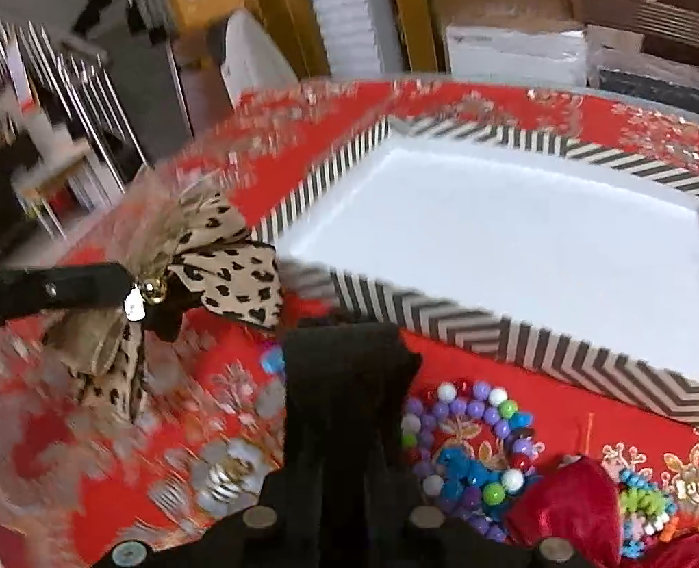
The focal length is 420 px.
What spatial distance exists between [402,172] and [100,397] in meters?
0.317

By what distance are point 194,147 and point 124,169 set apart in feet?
6.558

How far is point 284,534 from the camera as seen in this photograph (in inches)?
2.82

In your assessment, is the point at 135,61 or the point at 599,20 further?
the point at 135,61

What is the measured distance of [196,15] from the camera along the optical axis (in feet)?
3.756

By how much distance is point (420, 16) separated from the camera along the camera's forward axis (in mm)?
981

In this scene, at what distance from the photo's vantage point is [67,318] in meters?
0.169

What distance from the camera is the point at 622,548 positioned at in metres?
0.123

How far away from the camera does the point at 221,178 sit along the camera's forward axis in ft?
1.574

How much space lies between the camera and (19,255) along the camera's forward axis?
247.1 cm

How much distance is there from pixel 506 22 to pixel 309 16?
2.132 feet

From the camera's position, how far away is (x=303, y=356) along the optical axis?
0.433 ft

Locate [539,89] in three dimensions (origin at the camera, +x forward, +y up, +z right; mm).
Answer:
(505, 280, 268)

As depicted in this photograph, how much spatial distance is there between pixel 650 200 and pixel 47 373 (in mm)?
542

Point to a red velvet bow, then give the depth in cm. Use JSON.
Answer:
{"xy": [578, 510], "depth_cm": 12.6}

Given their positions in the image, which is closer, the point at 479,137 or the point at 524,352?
the point at 524,352

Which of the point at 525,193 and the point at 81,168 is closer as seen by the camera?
the point at 525,193

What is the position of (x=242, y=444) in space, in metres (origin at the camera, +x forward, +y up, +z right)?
(0.210, -0.086, -0.058)
